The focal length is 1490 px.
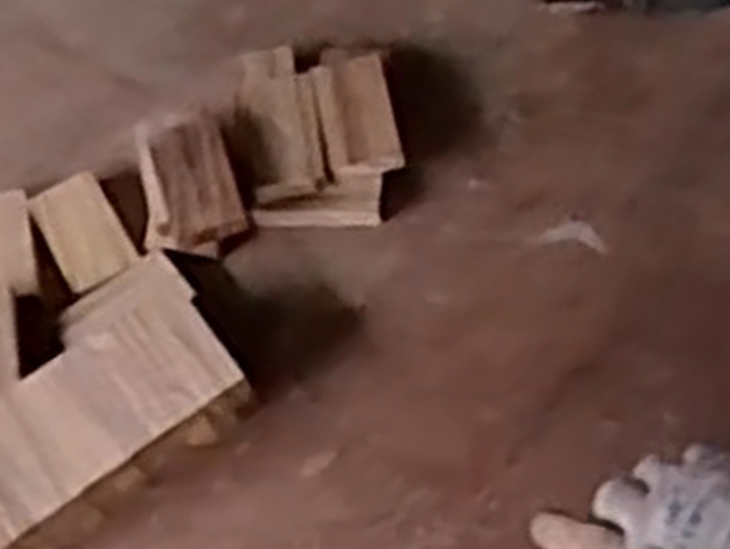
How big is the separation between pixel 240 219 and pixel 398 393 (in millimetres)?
147

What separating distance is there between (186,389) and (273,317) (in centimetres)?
8.2

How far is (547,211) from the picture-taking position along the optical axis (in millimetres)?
902

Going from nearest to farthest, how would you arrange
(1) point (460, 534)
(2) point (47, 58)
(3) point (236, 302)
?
(1) point (460, 534), (3) point (236, 302), (2) point (47, 58)

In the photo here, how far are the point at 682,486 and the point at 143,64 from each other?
521 mm

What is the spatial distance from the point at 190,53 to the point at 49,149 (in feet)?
0.39

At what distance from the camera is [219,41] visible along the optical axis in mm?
1031

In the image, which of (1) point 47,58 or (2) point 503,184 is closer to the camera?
(2) point 503,184

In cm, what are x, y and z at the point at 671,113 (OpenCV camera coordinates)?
(19.0, -10.0, 91.9)

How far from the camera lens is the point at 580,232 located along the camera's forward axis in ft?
2.93

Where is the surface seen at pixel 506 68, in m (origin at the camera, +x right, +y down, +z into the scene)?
(0.090, -0.131, 0.946)

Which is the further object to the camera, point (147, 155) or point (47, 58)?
point (47, 58)

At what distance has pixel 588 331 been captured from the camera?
858 mm

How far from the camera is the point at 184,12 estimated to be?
1.05 metres

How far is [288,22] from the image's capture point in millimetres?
1023

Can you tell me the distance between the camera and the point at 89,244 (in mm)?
932

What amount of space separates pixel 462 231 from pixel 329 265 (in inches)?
3.29

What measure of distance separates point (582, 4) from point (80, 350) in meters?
0.38

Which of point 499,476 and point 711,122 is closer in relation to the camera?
point 499,476

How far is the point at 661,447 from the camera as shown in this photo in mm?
818

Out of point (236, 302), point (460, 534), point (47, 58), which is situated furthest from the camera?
point (47, 58)

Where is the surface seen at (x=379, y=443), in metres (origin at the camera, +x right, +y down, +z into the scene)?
(0.008, 0.096, 0.845)

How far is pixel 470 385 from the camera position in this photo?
33.40 inches
